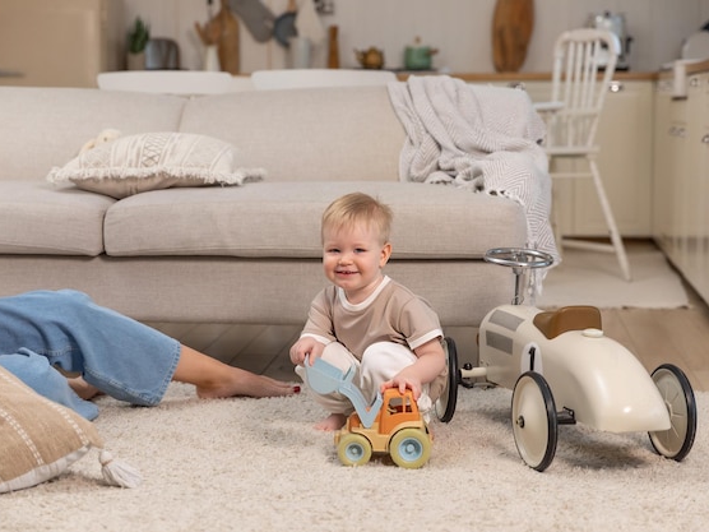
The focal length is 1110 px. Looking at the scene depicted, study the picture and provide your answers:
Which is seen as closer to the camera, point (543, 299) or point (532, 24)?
point (543, 299)

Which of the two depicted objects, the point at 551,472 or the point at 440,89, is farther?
the point at 440,89

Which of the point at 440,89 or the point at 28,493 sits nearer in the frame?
the point at 28,493

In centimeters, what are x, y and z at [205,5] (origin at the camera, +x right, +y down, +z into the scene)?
(-91, -160, 681)

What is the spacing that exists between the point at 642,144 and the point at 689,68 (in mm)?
1532

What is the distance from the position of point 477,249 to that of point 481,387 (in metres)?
0.33

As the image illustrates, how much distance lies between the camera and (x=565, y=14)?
21.4 feet

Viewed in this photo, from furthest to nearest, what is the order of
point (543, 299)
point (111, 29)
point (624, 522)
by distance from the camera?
point (111, 29), point (543, 299), point (624, 522)

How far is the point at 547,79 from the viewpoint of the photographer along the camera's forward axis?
19.1ft

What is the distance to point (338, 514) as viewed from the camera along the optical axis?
5.53 ft

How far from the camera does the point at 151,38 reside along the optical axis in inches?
268

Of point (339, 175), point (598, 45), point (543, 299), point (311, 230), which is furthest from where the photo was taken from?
point (598, 45)

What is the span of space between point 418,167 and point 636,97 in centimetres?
286

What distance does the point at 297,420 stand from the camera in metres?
2.30

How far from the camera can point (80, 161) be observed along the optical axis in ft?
9.76

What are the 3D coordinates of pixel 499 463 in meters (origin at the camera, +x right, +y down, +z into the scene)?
(0.26, 0.35, 1.98)

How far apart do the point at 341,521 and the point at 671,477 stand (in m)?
0.62

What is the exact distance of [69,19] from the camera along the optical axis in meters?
6.26

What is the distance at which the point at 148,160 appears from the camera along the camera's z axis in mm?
2957

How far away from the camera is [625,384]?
1907mm

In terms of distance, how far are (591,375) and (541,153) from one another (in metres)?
1.49

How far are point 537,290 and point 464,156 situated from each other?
559 millimetres

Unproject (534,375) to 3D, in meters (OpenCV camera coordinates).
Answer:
(0.32, 0.20, 1.98)
